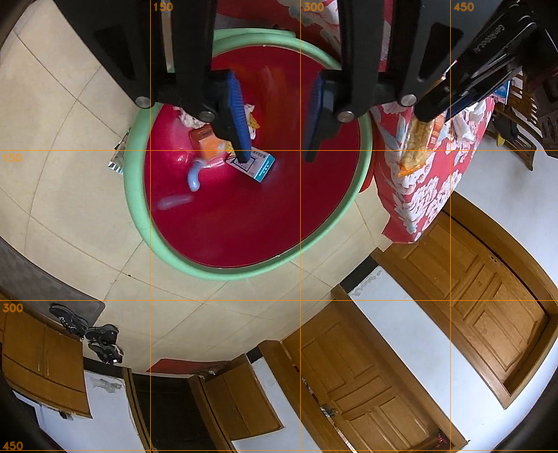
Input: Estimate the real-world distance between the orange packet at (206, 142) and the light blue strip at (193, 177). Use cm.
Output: 6.1 cm.
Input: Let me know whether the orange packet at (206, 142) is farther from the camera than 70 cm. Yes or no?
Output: No.
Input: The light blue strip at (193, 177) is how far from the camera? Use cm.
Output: 33.0 cm.
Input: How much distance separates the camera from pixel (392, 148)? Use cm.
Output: 20.5 cm.
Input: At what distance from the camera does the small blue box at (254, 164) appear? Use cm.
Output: 35.6 cm.
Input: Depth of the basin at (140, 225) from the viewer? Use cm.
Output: 12.8 cm.
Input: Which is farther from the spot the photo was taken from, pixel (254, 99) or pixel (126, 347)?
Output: Pixel (126, 347).
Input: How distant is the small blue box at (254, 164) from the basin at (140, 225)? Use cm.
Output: 25.1 cm.
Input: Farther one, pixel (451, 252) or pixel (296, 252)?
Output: Pixel (451, 252).
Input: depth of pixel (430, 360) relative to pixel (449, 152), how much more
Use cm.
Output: 66.3 cm.
